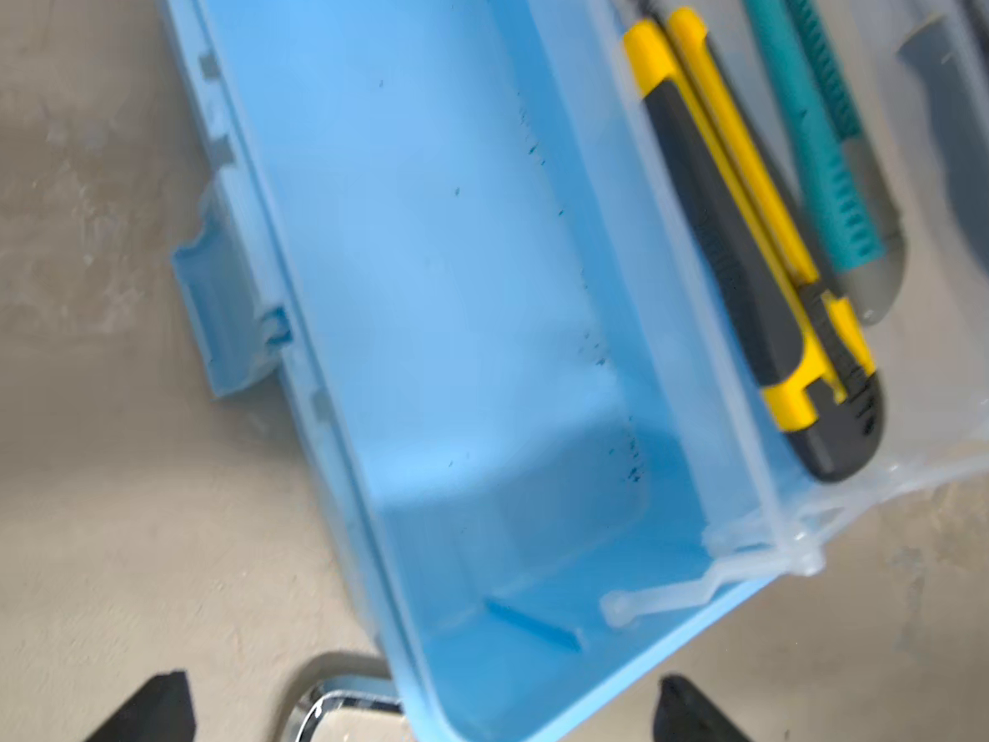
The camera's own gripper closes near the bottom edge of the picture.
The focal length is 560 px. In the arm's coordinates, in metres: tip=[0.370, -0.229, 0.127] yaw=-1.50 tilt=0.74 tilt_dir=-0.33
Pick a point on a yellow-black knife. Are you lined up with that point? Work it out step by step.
Yellow-black knife: pixel (749, 252)
Where the gripper would land, going straight down: (307, 611)
Offset right in the image ≈ 0.111 m
Offset up in the image ≈ 0.100 m
Image right, in the arm's axes = (cos(yaw), sin(yaw)) = (cos(-1.50), sin(-1.50)) = (0.071, -0.997)
Image up, in the arm's axes = (-sin(yaw), cos(yaw)) = (0.997, 0.071)
Move = offset right × image right + offset up × image up = 0.111 × (0.071, -0.997) + 0.100 × (0.997, 0.071) = (0.108, -0.104) m
New position = tip + move = (0.370, -0.229) + (0.108, -0.104) = (0.478, -0.333) m
Distance to move = √(0.108² + (-0.104)²) = 0.150 m
Lined up (within 0.02 m)? 0.150 ≥ 0.02, so no
